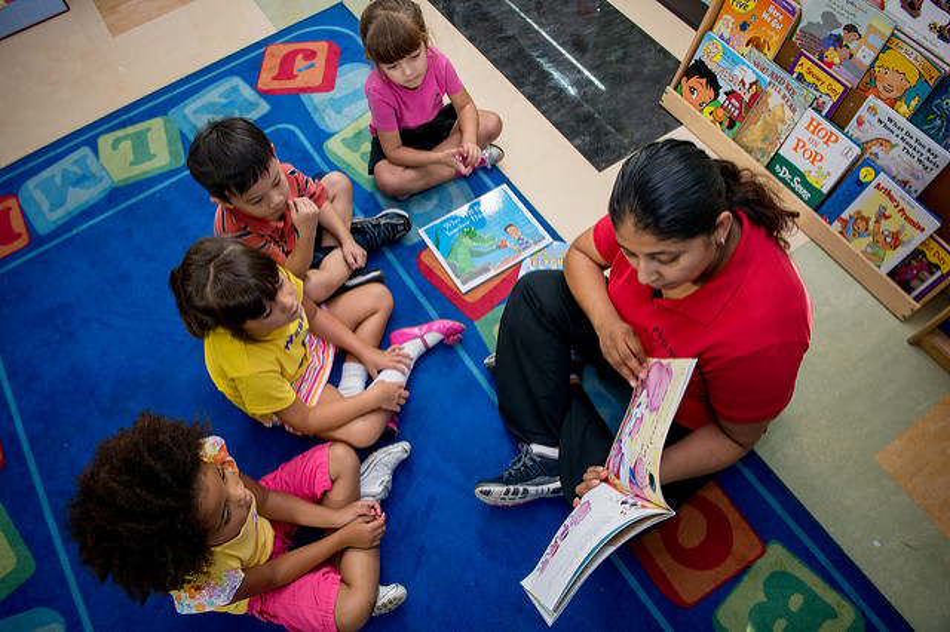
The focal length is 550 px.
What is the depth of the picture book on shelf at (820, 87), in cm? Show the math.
Opposite edges: (791, 64), (838, 103)
Real span ~ 20.2 cm
Span in the image = sqrt((838 - 791)**2 + (103 - 64)**2) = 61 px
Distance = focal length * real span / span in the image = 550 * 20.2 / 61 = 182.1 cm
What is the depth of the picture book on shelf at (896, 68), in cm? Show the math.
Opposite edges: (925, 50), (887, 105)
Real span ~ 19.5 cm
Span in the image = sqrt((925 - 887)**2 + (105 - 50)**2) = 67 px
Distance = focal length * real span / span in the image = 550 * 19.5 / 67 = 160.1 cm
